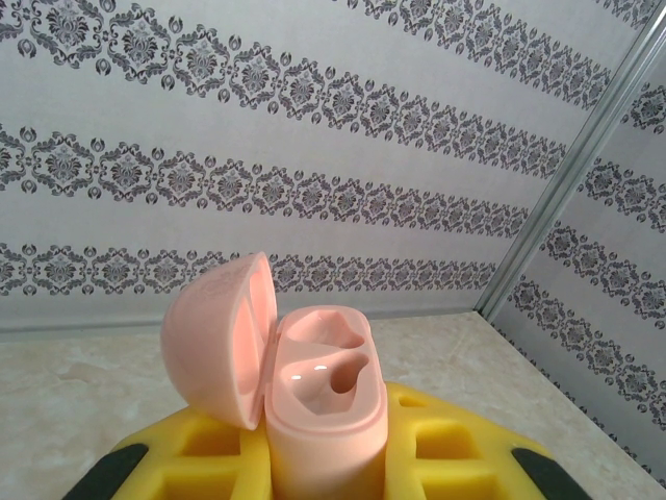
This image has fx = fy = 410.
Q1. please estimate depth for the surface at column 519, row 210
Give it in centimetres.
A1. The surface at column 519, row 210 sits about 81.3cm away.

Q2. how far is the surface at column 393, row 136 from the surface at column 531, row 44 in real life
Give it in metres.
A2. About 0.251m.

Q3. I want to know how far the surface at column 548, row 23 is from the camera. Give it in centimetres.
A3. 59.2cm.

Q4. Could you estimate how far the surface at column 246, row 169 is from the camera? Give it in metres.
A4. Depth: 0.516m.

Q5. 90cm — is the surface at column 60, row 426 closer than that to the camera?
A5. Yes

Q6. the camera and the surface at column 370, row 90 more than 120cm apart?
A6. No

